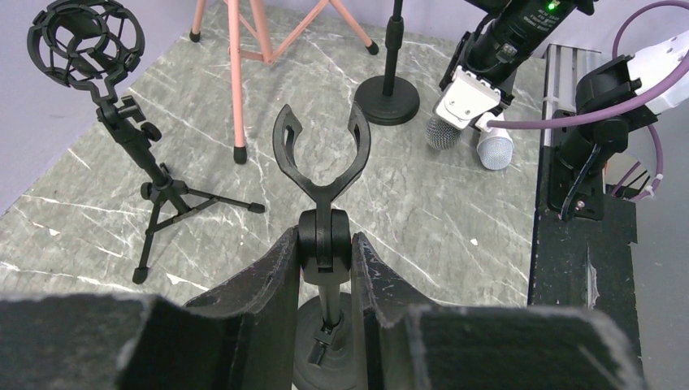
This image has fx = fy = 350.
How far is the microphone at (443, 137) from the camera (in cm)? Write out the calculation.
True size ≈ 4.9 cm
Edges: (426, 127), (456, 144)
Size in the image = √((456 − 426)² + (144 − 127)²) = 34 px
Distance from the camera = focal length × true size / size in the image = 350 × 4.9 / 34 = 50.4 cm
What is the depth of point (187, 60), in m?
0.67
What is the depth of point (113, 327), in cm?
3.2
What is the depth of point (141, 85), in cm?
63.2
